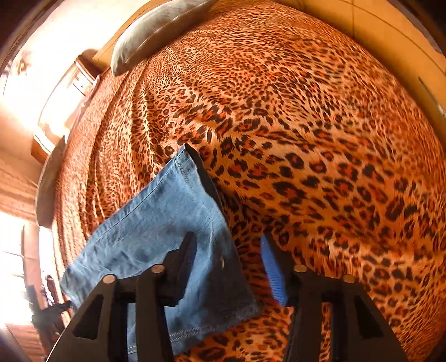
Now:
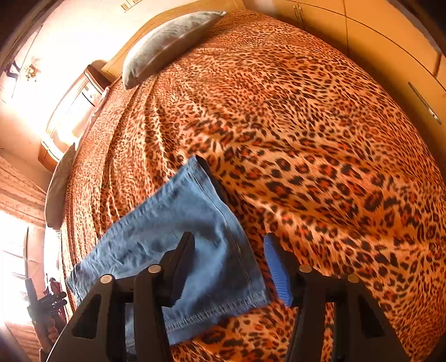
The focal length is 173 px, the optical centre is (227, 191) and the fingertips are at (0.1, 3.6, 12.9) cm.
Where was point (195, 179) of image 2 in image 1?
[181, 169]
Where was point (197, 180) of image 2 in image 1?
[183, 171]
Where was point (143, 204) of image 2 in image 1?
[128, 204]
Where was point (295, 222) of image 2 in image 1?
[310, 233]
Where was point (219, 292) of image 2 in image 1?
[212, 305]
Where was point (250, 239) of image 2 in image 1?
[253, 252]
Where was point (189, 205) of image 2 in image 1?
[174, 203]
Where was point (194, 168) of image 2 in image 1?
[181, 156]
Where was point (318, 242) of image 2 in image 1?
[334, 257]
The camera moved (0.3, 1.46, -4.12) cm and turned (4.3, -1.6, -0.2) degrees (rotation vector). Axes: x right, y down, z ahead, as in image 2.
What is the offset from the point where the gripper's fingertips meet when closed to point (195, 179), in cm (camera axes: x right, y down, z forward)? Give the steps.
In image 1: (181, 169)
Lens distortion: small
With the camera's turn undone = (181, 169) rotated by (-4.3, 1.6, 0.2) degrees = (186, 182)
Parallax in x = 186 - 195 = -9 px, too small to triangulate
Estimated depth: about 22.5 cm
Right of the camera = (x - centre x) * depth / focal length = (195 - 227) * 22.5 / 173 = -4.2 cm
Down from the camera = (y - centre y) * depth / focal length = (179 - 191) * 22.5 / 173 = -1.6 cm
From the fingertips = (right, down, depth) - fingertips = (-4.2, -1.6, 22.5) - (0.1, 3.6, 12.9) = (-4.3, -5.2, 9.6) cm
Is that point where the fingertips would close? no
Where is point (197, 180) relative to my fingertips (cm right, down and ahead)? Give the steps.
In image 1: (183, 171)
Lens distortion: small
With the camera's turn undone = (183, 171) rotated by (-4.3, 1.6, 0.2) degrees = (188, 184)
Parallax in x = 188 - 197 = -9 px, too small to triangulate
Estimated depth: about 22.3 cm
Right of the camera = (x - centre x) * depth / focal length = (197 - 227) * 22.3 / 173 = -3.9 cm
Down from the camera = (y - centre y) * depth / focal length = (180 - 191) * 22.3 / 173 = -1.4 cm
From the fingertips = (right, down, depth) - fingertips = (-3.9, -1.4, 22.3) - (0.1, 3.6, 12.9) = (-4.0, -5.0, 9.4) cm
Is that point where the fingertips would close? no
